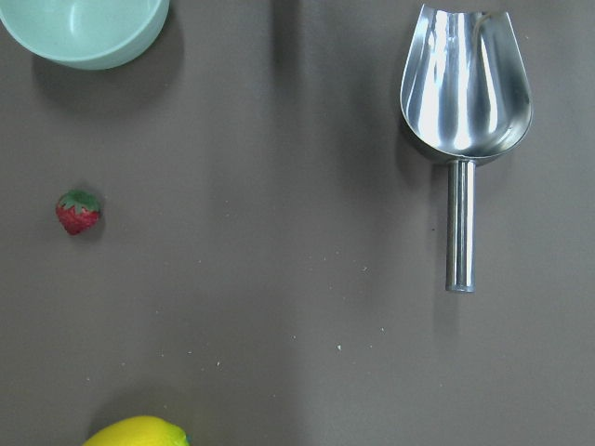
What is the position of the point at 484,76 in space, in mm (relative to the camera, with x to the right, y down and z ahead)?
(147, -115, 339)

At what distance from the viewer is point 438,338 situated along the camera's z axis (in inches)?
13.30

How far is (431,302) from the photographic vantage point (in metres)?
0.34

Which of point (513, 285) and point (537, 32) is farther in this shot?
point (537, 32)

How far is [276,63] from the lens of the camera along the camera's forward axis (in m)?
0.37

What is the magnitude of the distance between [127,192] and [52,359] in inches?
5.82

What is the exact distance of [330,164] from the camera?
0.36m

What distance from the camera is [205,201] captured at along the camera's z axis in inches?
14.08

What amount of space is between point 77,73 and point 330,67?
22.0cm

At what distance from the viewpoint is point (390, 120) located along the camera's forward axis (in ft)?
1.18

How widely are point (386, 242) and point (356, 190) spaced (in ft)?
0.16

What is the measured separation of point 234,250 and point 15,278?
0.18 metres

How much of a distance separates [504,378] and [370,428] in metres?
0.11

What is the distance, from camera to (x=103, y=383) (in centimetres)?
34.5

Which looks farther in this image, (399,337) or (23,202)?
(23,202)

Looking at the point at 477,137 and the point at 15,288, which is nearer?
the point at 477,137

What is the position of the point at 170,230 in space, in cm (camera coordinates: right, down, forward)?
(-10.6, 0.8, 35.6)

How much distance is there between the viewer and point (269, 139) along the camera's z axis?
361 mm

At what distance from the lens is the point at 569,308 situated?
0.34m

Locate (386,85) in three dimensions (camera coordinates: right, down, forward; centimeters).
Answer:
(7.4, -11.5, 36.2)

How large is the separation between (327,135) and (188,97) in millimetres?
124
